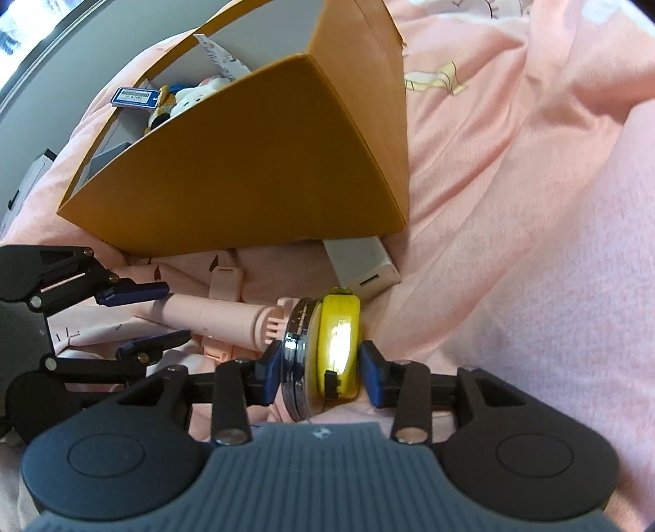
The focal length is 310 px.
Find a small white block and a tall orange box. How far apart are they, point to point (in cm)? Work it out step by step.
Small white block: pixel (364, 266), depth ≈ 17.9 cm
Tall orange box: pixel (246, 164), depth ≈ 13.3 cm
Offset across the image ≈ 7.6 cm
Depth offset = 17.9 − 13.3 = 4.6 cm
Distance = √(offset across the image² + depth offset²) = √(7.6² + 4.6²) = 8.9 cm
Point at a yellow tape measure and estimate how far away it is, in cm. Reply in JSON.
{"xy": [338, 340], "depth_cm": 14.5}
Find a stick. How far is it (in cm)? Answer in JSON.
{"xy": [217, 315], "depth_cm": 19.3}
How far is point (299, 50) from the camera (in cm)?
26.0
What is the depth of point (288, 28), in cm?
23.4
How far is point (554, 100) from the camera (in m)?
0.116
